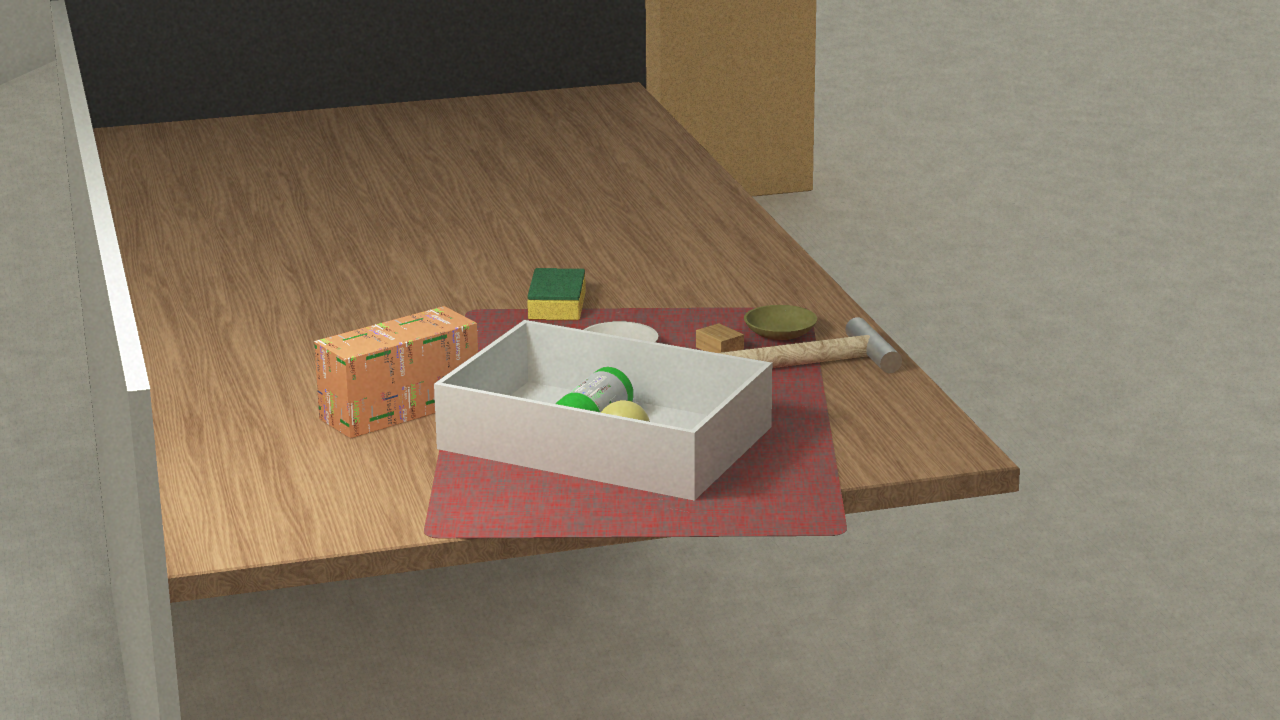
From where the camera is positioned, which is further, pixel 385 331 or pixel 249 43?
pixel 249 43

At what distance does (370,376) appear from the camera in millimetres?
2605

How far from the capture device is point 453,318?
2.68m

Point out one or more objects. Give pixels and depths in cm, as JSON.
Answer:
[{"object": "block", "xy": [719, 339], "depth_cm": 280.8}, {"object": "sponge", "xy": [556, 294], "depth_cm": 291.6}]

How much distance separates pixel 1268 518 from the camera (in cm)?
414.0

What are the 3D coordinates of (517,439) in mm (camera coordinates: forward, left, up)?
(2536, 127, -83)

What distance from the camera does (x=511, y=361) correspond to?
2699 millimetres

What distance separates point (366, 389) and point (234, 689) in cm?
117.7

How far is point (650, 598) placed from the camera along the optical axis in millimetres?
3896

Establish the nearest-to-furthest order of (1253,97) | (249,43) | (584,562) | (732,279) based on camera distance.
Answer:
(732,279), (249,43), (584,562), (1253,97)

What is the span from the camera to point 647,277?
306.0 centimetres

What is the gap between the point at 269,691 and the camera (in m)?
3.64

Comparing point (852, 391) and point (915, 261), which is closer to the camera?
point (852, 391)

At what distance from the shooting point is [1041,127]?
621.4cm

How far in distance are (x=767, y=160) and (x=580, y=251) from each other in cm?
259.9

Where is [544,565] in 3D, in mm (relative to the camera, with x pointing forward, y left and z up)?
(4005, 157, -337)

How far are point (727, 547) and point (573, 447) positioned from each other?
62.23 inches

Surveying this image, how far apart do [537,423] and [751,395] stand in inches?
9.02
